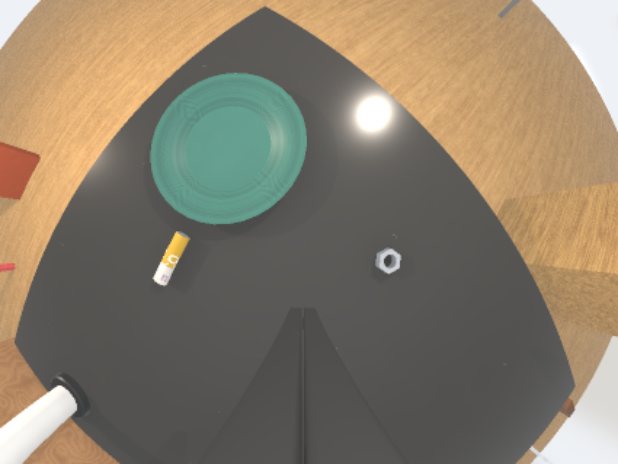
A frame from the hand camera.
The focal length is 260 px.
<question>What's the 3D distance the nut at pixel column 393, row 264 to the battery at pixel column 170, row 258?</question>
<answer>around 258 millimeters</answer>
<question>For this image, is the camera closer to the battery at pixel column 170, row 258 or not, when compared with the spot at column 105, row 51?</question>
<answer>yes</answer>
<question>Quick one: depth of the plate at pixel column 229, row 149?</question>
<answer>around 280 millimeters</answer>
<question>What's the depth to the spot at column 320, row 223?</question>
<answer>around 293 millimeters</answer>
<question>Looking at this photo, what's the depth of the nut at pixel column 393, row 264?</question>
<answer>around 293 millimeters</answer>
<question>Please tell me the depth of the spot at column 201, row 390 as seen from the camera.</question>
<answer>around 278 millimeters</answer>
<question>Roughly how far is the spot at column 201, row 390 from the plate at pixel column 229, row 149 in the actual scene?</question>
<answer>around 314 millimeters</answer>
